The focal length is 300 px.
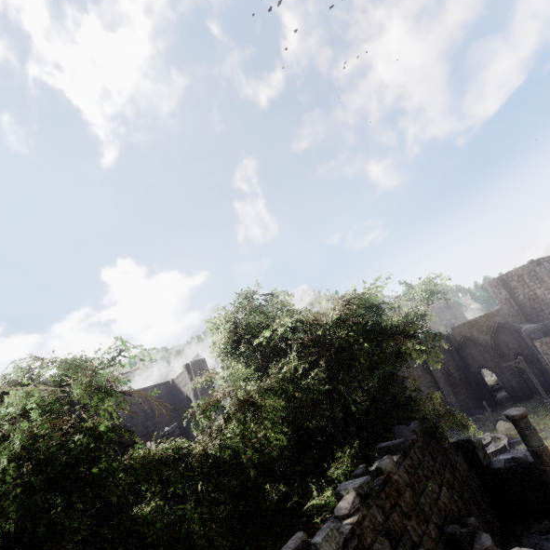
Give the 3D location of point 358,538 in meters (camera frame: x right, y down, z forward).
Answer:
(1.48, 4.68, 5.37)

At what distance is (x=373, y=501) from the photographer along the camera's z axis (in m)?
6.18

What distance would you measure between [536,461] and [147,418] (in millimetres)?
24445

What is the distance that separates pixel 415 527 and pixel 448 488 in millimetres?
2866

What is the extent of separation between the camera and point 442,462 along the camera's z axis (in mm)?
9400

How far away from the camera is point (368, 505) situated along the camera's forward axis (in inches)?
236

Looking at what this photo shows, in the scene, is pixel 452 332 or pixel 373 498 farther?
pixel 452 332

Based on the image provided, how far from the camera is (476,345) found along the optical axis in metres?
37.5

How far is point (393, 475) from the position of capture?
7207 mm

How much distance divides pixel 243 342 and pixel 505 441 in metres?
23.0

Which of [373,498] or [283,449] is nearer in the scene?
[373,498]

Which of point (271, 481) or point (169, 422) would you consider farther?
point (169, 422)

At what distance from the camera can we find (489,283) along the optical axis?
37.3m

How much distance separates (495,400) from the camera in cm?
3571

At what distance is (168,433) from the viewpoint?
625 inches

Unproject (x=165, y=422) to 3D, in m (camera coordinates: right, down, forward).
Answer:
(-9.09, 12.20, 24.79)

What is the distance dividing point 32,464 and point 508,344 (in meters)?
44.9

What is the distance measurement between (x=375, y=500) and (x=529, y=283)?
40685mm

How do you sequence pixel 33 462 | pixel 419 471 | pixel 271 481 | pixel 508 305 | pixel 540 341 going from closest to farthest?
pixel 33 462 → pixel 419 471 → pixel 271 481 → pixel 540 341 → pixel 508 305

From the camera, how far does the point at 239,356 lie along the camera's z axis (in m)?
11.0

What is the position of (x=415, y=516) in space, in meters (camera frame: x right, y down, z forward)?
(3.21, 5.56, 6.93)

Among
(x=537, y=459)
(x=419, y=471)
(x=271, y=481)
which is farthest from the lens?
(x=271, y=481)

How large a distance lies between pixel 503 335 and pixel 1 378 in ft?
148
